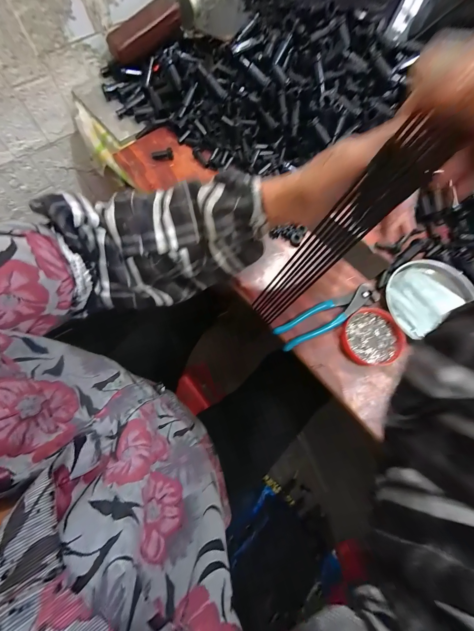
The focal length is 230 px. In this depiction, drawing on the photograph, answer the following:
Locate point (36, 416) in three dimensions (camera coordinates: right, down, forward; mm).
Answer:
(-144, 73, 168)

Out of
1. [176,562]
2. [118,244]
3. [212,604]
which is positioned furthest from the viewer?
[118,244]

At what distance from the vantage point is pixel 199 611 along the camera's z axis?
0.12 m

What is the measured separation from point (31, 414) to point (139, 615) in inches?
5.35

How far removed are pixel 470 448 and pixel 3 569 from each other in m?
0.23

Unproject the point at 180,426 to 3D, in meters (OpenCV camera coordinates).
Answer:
(-0.068, 0.133, 0.279)

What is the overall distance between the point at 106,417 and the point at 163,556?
0.11 metres

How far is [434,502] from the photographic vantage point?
123mm

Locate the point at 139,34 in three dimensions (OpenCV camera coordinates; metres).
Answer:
(-0.193, -0.553, 0.458)

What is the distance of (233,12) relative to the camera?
57.1 centimetres

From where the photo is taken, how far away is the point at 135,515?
0.15m

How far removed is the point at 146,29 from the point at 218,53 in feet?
0.53

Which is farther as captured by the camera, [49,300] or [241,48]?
[241,48]

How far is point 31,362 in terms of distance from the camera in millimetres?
188

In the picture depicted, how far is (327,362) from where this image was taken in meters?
0.33

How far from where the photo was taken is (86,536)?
0.14 meters

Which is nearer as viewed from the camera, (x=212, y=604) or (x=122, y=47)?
(x=212, y=604)

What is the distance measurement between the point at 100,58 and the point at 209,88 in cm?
28.1

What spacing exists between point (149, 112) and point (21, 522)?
2.050ft

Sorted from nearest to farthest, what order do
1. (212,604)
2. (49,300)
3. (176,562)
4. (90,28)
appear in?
(212,604), (176,562), (49,300), (90,28)

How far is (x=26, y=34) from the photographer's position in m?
0.42

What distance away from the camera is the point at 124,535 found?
0.14 metres
